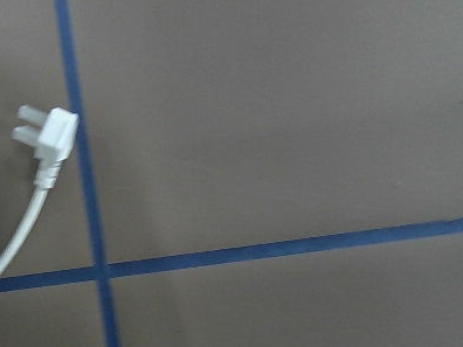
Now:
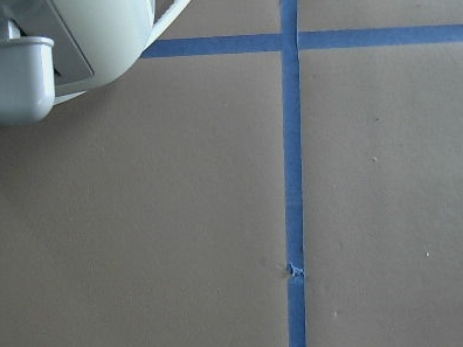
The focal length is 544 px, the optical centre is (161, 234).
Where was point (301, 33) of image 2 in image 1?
[109, 264]
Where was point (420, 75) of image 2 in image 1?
[212, 290]
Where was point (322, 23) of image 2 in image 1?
[126, 256]
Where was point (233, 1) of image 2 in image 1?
[54, 245]
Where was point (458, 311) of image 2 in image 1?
out of view
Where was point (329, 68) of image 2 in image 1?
[136, 291]
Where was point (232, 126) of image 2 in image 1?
[63, 346]
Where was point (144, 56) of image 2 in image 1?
out of view
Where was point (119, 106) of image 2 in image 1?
out of view
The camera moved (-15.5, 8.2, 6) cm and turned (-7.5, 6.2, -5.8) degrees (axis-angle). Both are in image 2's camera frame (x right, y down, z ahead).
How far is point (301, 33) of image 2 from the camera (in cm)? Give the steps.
Same point in image 1: (109, 264)
Lens distortion: small
With the camera's turn undone = (109, 264) rotated by (7.5, -6.2, 5.8) degrees = (49, 184)
Shift in x = 49 - 301 = -252 px
Pixels from centre = 49 - 161 = -112 px
Depth = (focal length * move right - pixels from centre * move ahead) / shift = (544 * (-15.5) - (-112) * 6) / (-252) = (-8432 - (-672)) / (-252) = -7760 / (-252) = 30.8 cm
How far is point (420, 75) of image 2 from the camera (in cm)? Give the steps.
Same point in image 1: (212, 290)
Lens distortion: small
With the camera's turn undone = (212, 290) rotated by (7.5, -6.2, 5.8) degrees = (151, 220)
Shift in x = 151 - 420 = -269 px
Pixels from centre = 151 - 161 = -10 px
Depth = (focal length * move right - pixels from centre * move ahead) / shift = (544 * (-15.5) - (-10) * 6) / (-269) = (-8432 - (-60)) / (-269) = -8372 / (-269) = 31.1 cm
